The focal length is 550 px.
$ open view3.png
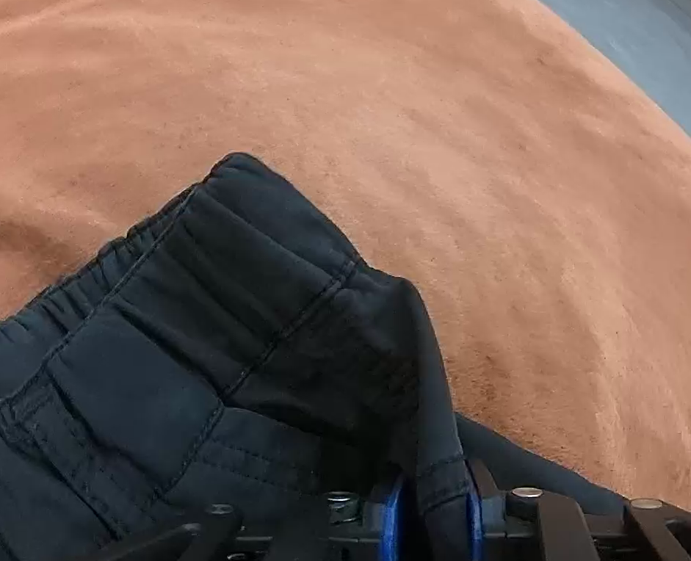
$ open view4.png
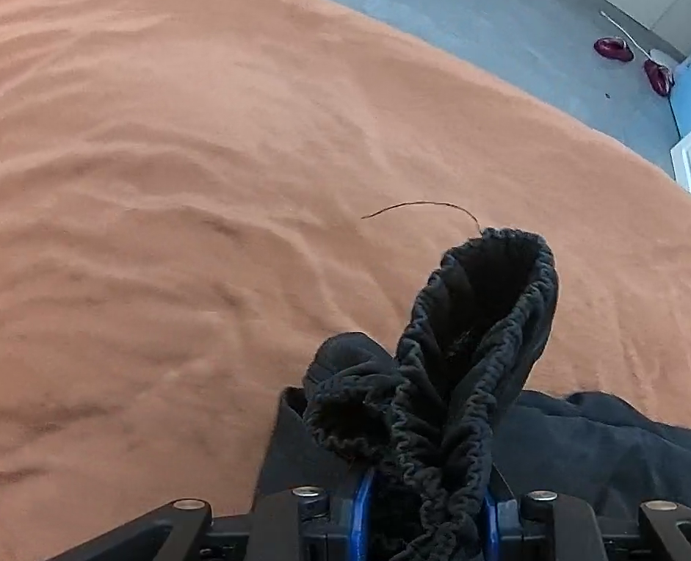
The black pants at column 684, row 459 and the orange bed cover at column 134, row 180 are 0.446 m apart.
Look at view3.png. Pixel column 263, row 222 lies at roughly 0.137 m from the camera.
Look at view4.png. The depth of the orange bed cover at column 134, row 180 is 0.359 m.
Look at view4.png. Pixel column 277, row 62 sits 0.455 m from the camera.
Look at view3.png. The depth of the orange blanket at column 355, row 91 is 0.227 m.
